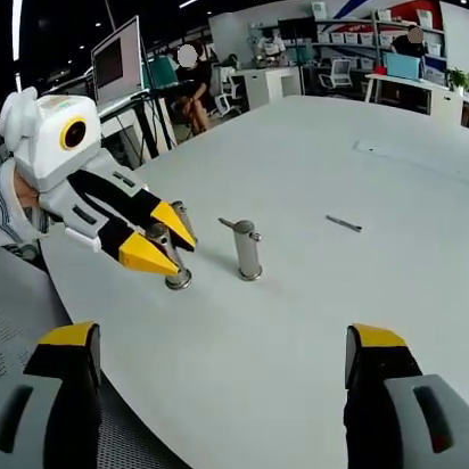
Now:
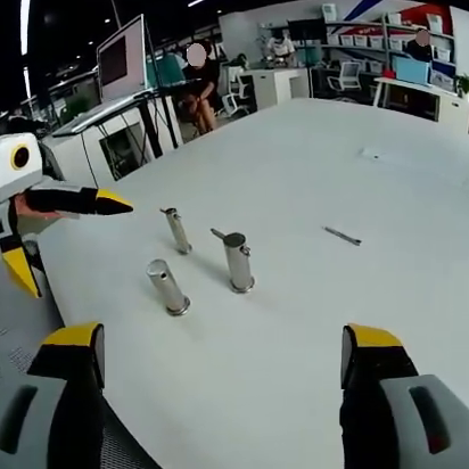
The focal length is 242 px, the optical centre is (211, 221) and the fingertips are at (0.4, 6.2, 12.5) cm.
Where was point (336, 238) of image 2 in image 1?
[337, 226]
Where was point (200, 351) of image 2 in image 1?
[211, 336]
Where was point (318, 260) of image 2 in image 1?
[321, 247]
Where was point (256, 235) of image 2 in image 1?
[262, 223]
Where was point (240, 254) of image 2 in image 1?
[250, 240]
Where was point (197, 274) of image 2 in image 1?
[205, 264]
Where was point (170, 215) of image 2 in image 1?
[176, 208]
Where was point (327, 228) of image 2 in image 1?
[328, 216]
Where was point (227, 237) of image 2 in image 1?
[235, 225]
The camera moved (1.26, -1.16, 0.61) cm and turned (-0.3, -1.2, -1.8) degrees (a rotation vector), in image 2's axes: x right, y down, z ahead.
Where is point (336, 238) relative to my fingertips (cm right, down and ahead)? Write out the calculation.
Match in image 1: (337, 226)
Lens distortion: too large to triangulate
Estimated depth: about 26.7 cm
Right of the camera: about 15.2 cm
Down from the camera: about 2.0 cm
From the fingertips = (right, down, depth) - fingertips = (15.2, 2.0, 26.7) - (0.4, 6.2, 12.5) = (14.8, -4.2, 14.2) cm
Would the fingertips close on that exact spot? no
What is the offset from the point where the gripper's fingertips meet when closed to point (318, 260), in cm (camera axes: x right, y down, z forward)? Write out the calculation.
Match in image 1: (321, 247)
Lens distortion: too large to triangulate
Estimated depth: about 24.9 cm
Right of the camera: about 11.8 cm
Down from the camera: about 4.3 cm
From the fingertips = (right, down, depth) - fingertips = (11.8, 4.3, 24.9) - (0.4, 6.2, 12.5) = (11.4, -1.9, 12.4) cm
Would the fingertips close on that exact spot? no
